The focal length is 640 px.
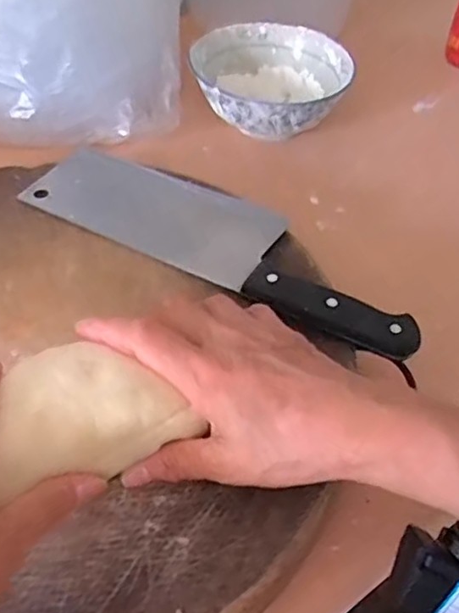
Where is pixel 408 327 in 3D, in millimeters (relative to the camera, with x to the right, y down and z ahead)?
(107, 13, 375)

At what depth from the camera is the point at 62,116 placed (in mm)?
549

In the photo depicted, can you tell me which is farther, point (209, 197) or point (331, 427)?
point (209, 197)

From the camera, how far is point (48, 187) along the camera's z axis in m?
0.48

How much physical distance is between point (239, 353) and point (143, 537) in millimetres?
96

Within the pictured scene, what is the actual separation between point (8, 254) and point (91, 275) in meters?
0.06

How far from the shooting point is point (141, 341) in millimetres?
311

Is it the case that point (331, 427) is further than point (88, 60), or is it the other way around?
point (88, 60)

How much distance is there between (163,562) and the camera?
30.1 cm

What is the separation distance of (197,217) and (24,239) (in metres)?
0.12

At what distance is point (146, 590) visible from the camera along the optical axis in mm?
292

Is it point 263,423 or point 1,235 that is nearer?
point 263,423

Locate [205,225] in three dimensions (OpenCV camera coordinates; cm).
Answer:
(-1.6, -5.7, 45.1)

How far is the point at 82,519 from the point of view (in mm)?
314

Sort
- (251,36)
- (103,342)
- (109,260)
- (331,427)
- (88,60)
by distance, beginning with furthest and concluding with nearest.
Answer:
(251,36)
(88,60)
(109,260)
(103,342)
(331,427)

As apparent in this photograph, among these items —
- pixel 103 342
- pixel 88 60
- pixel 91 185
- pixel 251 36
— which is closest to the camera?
pixel 103 342

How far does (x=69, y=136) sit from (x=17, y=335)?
0.796 ft

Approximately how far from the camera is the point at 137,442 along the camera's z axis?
30.4 centimetres

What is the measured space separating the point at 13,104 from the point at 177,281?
0.24 meters

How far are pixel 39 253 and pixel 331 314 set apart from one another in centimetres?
19.4

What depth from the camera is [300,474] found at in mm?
291

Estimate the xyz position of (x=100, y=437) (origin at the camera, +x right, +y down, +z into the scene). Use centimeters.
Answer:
(-5.7, 5.9, 29.6)

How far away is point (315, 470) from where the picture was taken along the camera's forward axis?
0.29m
